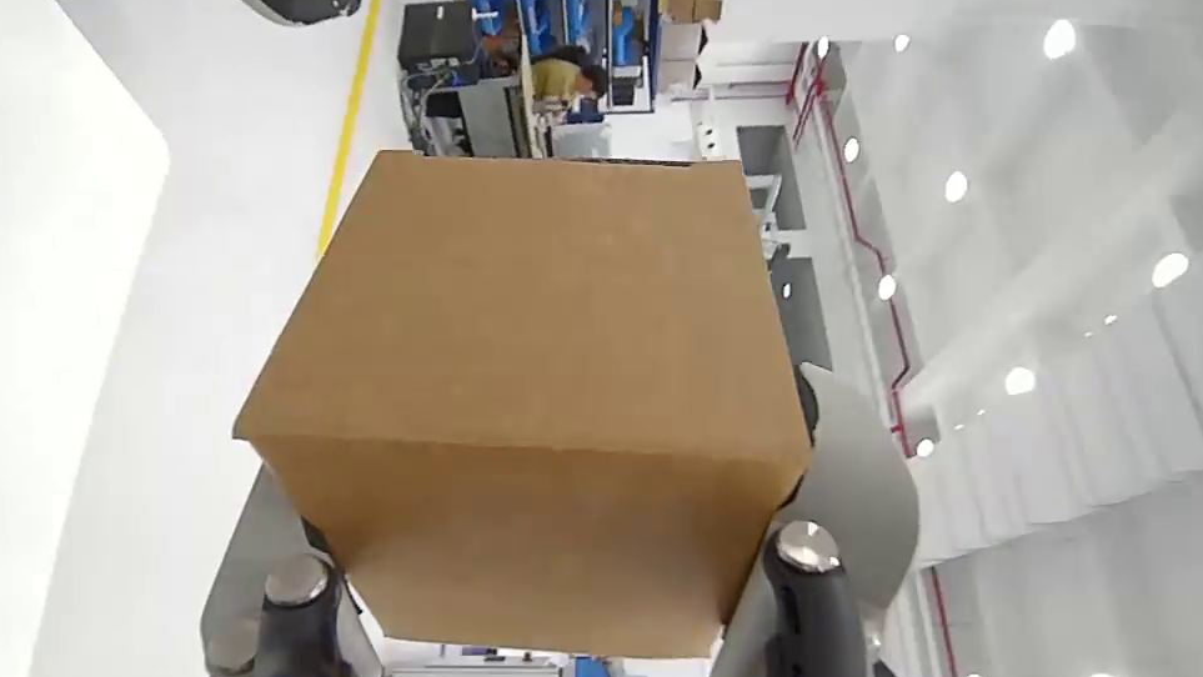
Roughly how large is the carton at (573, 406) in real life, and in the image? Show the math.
Real size ≈ 7.7 cm
Edges: (250, 394), (800, 415)
Size in the image = √((800 − 250)² + (415 − 394)²) = 550 px
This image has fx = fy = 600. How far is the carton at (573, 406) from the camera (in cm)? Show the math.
Distance from the camera = focal length × real size ÷ size in the image = 600 × 7.7 ÷ 550 = 8.4 cm
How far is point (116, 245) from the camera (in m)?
0.648
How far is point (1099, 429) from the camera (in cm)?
346.0
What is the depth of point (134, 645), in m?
1.423
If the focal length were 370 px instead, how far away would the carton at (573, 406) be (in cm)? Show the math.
Distance from the camera = focal length × real size ÷ size in the image = 370 × 7.7 ÷ 550 = 5.2 cm
